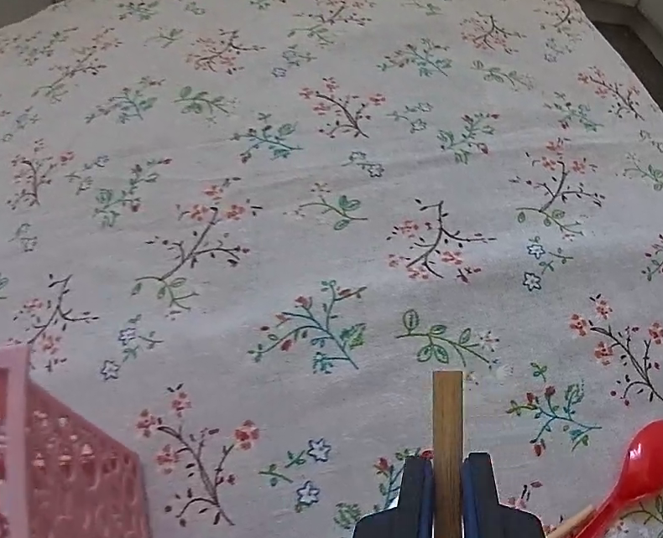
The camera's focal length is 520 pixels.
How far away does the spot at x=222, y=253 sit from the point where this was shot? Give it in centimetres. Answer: 25.7 cm
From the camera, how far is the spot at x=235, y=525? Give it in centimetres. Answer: 18.5 cm
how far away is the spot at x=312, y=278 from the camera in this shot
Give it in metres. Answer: 0.247 m
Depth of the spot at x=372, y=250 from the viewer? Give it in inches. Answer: 10.1 in
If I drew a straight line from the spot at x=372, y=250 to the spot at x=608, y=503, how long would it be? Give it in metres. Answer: 0.164 m
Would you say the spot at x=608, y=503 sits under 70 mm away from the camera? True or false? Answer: false
